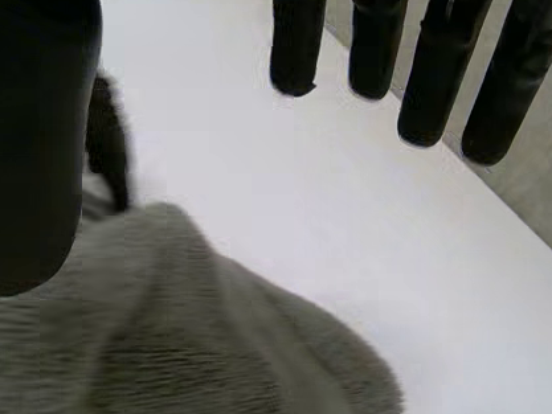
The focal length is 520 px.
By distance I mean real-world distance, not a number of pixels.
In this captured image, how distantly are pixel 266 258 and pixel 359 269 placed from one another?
3.39 inches

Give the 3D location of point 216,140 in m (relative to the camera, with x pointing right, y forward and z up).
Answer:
(-0.057, 0.505, 0.063)

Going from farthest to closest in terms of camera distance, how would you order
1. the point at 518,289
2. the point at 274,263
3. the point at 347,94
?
the point at 347,94
the point at 518,289
the point at 274,263

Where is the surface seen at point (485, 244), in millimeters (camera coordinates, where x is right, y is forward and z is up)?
(234, 576, -42)

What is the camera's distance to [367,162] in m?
0.59

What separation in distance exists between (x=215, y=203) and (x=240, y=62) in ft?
0.88

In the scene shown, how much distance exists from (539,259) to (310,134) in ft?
1.02

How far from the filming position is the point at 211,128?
0.52 metres

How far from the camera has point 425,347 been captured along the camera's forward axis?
0.40 metres

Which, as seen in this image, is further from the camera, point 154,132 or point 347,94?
point 347,94

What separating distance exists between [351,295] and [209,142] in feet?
0.65

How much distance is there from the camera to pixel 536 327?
49.6cm

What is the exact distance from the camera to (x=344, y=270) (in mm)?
435

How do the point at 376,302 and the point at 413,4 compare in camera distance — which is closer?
the point at 376,302

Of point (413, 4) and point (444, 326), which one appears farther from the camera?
point (413, 4)

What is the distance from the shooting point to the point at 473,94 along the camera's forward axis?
70.6 centimetres

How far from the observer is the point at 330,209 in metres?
0.50

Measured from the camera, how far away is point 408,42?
77.5cm

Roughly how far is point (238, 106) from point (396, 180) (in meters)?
0.19

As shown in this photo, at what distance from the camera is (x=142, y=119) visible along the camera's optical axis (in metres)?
0.48

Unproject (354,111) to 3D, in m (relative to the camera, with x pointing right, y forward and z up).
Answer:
(0.102, 0.683, 0.123)

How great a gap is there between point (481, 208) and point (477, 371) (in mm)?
279

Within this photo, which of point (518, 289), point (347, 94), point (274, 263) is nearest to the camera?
point (274, 263)
